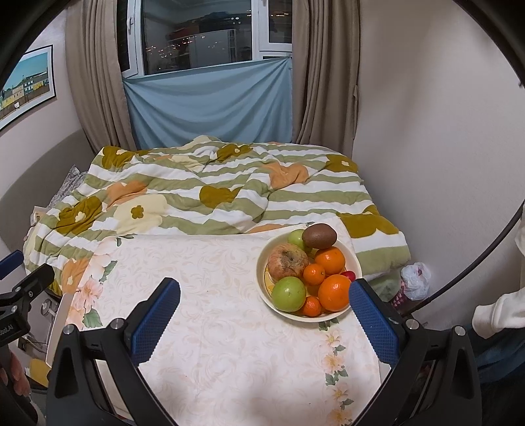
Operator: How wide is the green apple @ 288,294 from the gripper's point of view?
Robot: 2.0 in
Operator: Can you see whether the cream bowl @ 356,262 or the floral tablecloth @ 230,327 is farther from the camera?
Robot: The cream bowl
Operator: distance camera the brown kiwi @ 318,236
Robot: 13.3 in
